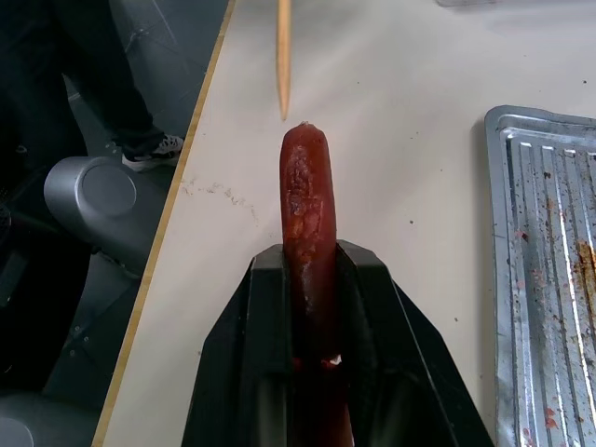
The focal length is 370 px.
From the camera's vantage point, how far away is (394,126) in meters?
0.238

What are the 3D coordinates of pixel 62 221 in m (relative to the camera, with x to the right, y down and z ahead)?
(-0.226, -0.001, 0.358)

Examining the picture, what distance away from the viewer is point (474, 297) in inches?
7.14

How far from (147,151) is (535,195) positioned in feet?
3.321

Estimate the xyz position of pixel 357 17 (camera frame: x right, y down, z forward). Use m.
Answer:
(0.051, -0.163, 0.290)

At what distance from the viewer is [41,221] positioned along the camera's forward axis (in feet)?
1.117

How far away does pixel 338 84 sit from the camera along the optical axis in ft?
0.845

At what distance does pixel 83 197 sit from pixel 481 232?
34.3cm

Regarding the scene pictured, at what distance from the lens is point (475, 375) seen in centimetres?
16.3

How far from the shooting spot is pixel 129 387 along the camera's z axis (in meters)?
0.164

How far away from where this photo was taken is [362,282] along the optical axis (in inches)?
2.82

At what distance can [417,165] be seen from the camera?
8.74 inches

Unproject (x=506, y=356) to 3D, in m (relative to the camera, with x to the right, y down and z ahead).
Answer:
(0.093, 0.058, 0.159)

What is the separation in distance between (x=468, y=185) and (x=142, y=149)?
3.212 feet

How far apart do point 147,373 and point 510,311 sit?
170mm

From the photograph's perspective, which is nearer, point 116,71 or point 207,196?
point 207,196

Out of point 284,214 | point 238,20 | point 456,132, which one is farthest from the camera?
point 238,20

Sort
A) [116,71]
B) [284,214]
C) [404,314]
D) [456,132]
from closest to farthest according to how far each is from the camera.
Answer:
[404,314], [284,214], [456,132], [116,71]

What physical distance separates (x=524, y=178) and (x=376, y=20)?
171 mm

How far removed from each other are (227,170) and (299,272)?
155mm

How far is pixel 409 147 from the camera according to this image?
0.229 m

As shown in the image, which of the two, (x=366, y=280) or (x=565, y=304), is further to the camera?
(x=565, y=304)

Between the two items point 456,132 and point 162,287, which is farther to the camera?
point 456,132
